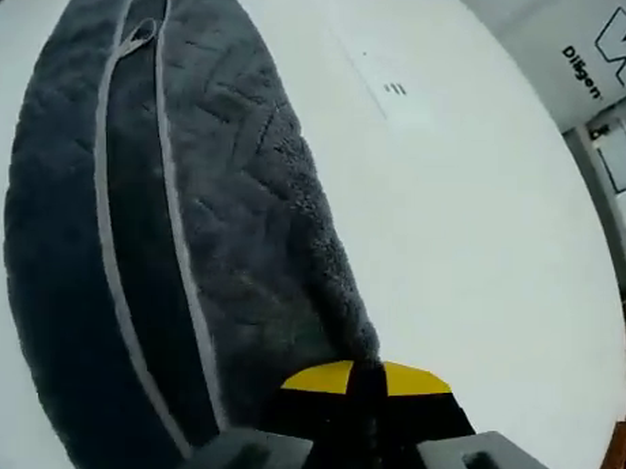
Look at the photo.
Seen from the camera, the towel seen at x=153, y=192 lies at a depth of 124mm.
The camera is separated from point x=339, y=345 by 126mm.
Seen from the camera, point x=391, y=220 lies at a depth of 182mm.
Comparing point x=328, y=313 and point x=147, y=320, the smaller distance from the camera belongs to point x=147, y=320.
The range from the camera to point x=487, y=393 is 168mm.
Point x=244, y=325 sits 121mm from the camera.
